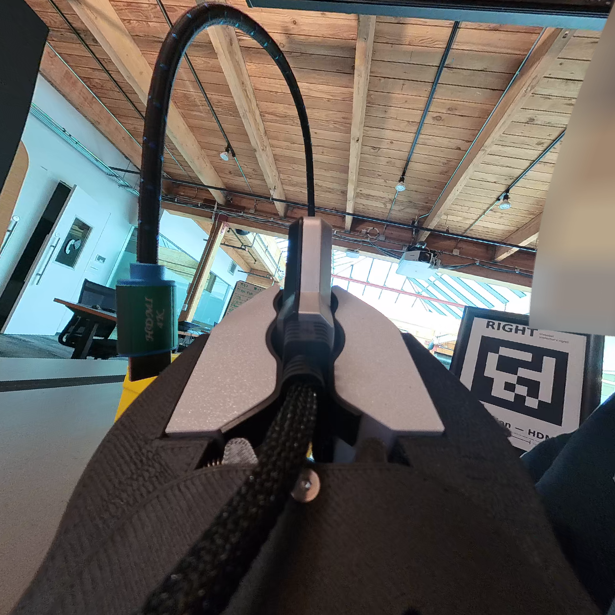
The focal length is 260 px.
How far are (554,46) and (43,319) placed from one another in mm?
6483

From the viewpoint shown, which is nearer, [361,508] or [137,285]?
[361,508]

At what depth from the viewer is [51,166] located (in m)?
3.78

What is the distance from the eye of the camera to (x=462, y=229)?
4.14 metres

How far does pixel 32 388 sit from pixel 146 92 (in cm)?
388.0

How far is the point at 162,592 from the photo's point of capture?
0.124ft

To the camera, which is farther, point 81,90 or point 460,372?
point 81,90

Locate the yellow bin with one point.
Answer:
(128, 396)

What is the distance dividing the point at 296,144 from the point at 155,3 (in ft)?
5.66

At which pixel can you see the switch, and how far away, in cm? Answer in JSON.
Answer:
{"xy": [311, 266], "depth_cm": 10.3}

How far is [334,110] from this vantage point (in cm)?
279.5

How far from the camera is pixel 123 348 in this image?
0.306 ft

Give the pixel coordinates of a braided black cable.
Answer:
(266, 466)

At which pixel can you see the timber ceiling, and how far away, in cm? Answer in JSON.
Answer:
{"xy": [382, 110], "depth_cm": 263.6}

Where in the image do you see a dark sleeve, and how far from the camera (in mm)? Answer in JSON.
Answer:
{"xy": [579, 466], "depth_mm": 234}

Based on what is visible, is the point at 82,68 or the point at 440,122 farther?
the point at 82,68

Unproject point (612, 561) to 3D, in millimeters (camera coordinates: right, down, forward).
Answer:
(211, 176, 178)

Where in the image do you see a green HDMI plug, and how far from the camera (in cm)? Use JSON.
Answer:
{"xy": [145, 321], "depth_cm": 9.4}

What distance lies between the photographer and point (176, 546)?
42 millimetres

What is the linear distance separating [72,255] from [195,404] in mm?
5813

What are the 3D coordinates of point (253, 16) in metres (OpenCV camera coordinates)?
(-0.455, -2.456, 2.175)

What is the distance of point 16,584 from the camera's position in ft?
0.48

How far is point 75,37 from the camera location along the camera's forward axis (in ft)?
9.24
